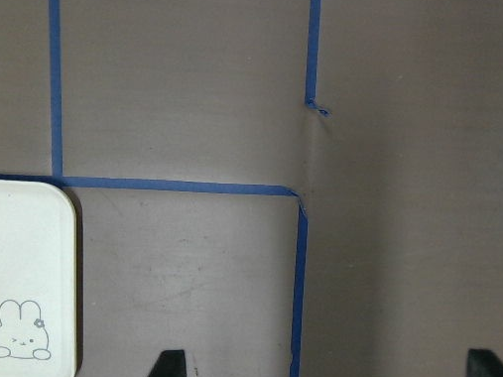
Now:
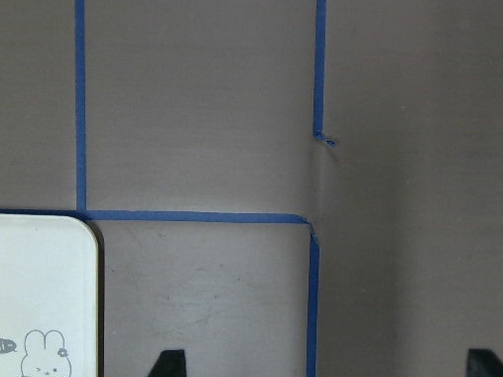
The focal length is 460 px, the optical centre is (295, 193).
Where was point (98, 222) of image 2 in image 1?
[76, 189]
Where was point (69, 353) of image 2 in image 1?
[46, 324]
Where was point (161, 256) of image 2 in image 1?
[142, 226]
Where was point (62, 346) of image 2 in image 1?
[39, 317]
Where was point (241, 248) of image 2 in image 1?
[227, 220]
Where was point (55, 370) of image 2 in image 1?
[31, 341]
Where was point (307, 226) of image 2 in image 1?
[295, 199]
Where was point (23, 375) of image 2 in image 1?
out of view
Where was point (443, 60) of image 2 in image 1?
[444, 27]
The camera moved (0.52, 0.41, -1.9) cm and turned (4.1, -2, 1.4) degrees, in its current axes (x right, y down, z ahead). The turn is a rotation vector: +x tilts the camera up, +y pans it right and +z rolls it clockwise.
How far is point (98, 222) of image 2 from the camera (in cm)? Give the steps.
Same point in image 1: (76, 189)
Lens distortion: small
Without the rotation = (76, 189) rotated by (-4.1, 2, -1.4) degrees = (95, 227)
Shift in y = 227 - 222 = 5 px, too small to triangulate
Estimated depth ~ 47.4 cm
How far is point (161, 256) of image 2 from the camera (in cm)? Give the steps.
Same point in image 1: (142, 226)
Lens distortion: small
Without the rotation = (142, 226) rotated by (-4.1, 2, -1.4) degrees = (160, 262)
Shift in y = 262 - 256 = 6 px, too small to triangulate
Estimated depth ~ 47.7 cm
